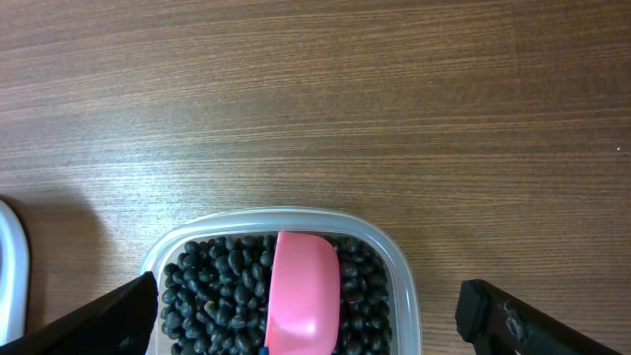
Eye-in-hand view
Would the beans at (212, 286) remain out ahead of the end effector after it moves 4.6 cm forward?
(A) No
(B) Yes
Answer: B
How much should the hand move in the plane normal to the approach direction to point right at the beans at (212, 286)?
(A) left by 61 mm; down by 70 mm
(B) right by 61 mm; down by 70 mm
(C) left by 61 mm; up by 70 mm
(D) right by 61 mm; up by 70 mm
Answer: A
